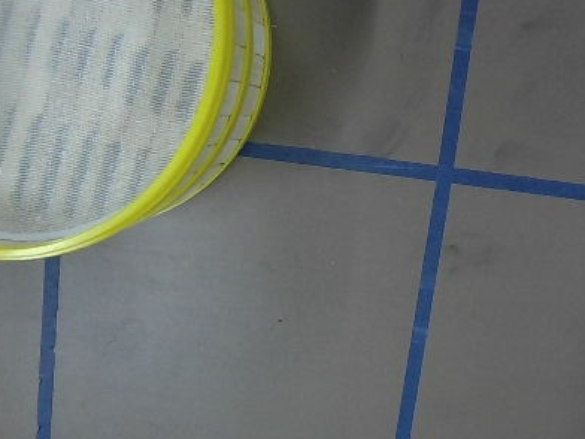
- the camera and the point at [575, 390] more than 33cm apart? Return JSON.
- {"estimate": true}
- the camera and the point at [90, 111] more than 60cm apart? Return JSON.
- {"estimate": false}
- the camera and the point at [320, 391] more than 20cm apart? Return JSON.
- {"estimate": true}
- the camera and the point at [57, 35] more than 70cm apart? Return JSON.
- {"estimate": false}
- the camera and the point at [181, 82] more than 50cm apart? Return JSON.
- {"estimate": false}
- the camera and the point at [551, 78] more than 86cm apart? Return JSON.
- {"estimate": false}
